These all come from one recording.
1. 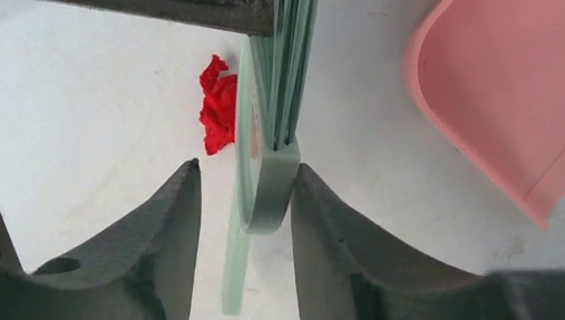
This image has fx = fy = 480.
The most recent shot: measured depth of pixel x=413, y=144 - 27.6 cm
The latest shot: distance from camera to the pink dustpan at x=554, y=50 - 27.3 cm
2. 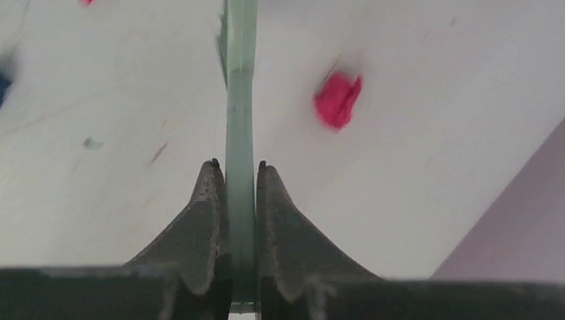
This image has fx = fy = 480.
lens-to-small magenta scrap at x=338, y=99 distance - 35.3 cm
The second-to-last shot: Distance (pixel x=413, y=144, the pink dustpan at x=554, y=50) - 9.4 cm
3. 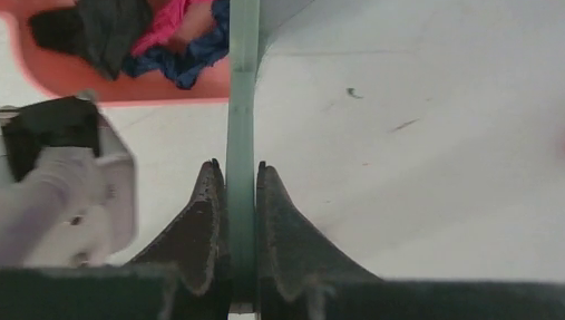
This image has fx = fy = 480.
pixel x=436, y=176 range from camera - 36.8 cm
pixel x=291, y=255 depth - 8.1 cm
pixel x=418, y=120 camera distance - 33.3 cm
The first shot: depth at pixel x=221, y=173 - 27.6 cm
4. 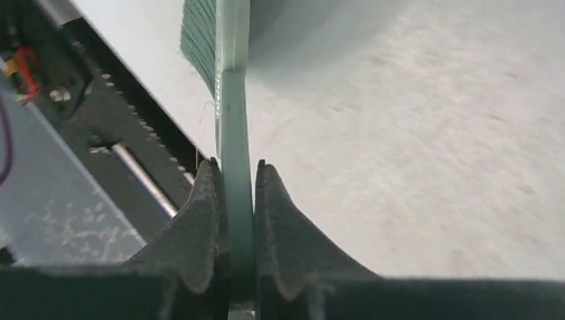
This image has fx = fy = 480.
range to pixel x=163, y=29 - 28.3 cm
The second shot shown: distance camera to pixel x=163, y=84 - 31.6 cm
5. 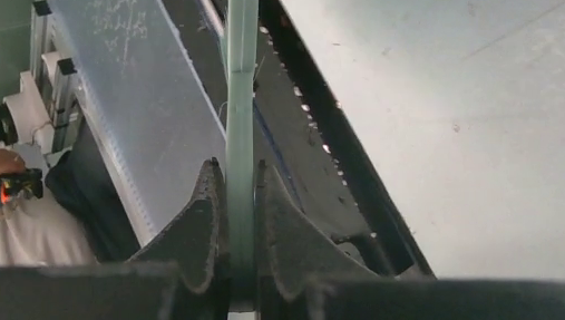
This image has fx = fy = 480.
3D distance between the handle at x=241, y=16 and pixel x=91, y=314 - 13.3 cm
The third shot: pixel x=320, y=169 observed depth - 35.4 cm
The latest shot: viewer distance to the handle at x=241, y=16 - 15.2 cm
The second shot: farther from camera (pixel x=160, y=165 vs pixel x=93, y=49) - pixel x=160, y=165
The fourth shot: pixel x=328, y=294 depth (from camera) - 3.4 cm
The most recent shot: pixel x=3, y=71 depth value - 193.7 cm
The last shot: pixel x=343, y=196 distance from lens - 35.3 cm
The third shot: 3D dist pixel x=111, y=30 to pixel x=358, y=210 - 23.1 cm
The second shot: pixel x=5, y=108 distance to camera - 28.6 cm
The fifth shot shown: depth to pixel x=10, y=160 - 101.8 cm
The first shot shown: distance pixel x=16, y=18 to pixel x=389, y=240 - 26.8 cm
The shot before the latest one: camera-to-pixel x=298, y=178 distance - 28.7 cm
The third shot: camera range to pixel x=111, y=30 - 24.7 cm
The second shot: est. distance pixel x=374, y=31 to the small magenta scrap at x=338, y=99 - 5.9 cm
